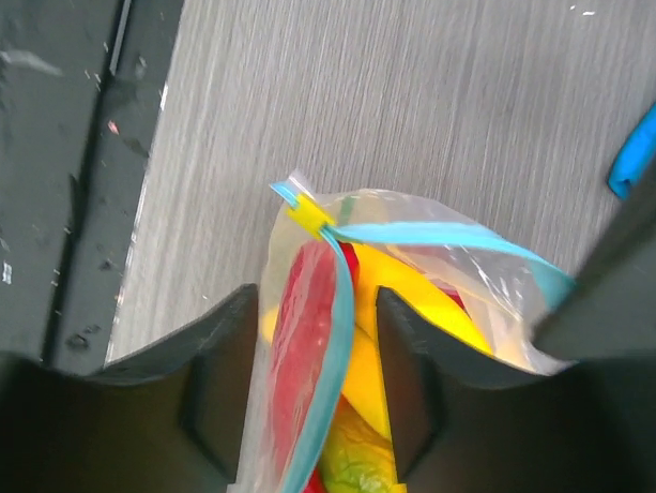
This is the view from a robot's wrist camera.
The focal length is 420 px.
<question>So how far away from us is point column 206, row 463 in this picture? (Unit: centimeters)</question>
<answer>about 8.6 centimeters</answer>
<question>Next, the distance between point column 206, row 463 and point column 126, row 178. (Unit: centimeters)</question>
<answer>about 26.7 centimeters</answer>
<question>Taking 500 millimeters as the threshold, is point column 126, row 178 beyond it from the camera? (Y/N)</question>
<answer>N</answer>
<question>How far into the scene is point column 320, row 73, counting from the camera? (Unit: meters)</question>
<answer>about 0.321 meters</answer>
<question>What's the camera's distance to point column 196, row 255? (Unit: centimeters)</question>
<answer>about 30.5 centimeters</answer>
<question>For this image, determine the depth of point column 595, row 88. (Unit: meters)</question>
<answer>about 0.379 meters</answer>
